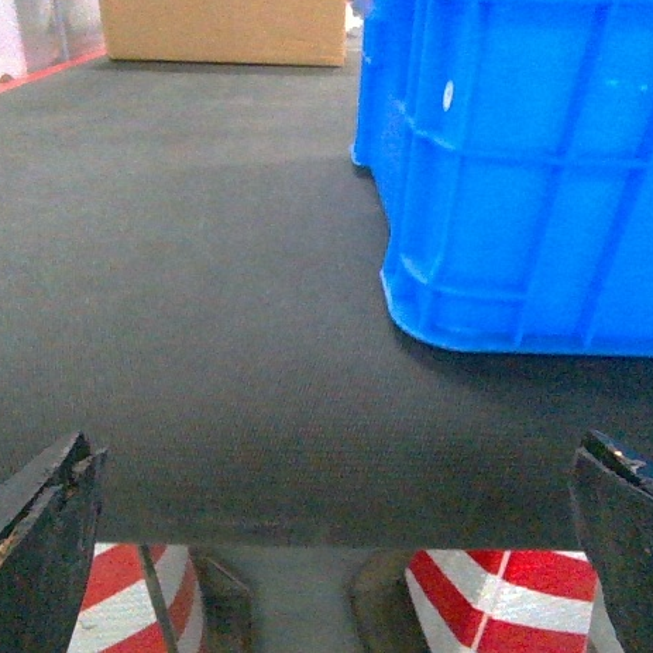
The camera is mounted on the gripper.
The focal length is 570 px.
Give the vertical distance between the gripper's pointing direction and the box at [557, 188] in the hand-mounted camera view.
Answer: Up by 0.8 centimeters.
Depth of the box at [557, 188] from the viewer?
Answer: Roughly 21.0 centimeters.
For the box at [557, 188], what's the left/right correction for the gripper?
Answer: Right by 9.2 centimeters.
